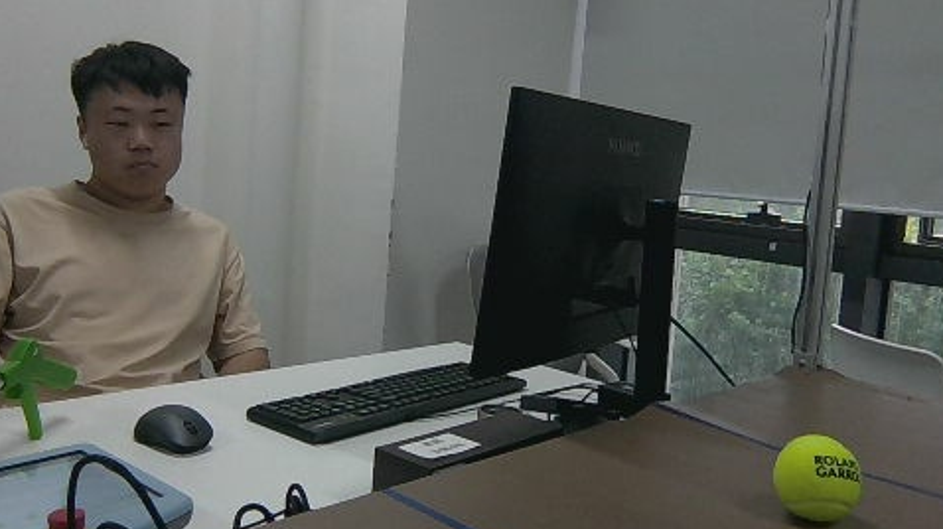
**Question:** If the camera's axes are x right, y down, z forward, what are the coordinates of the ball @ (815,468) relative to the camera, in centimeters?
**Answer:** [25.0, 18.3, 71.8]

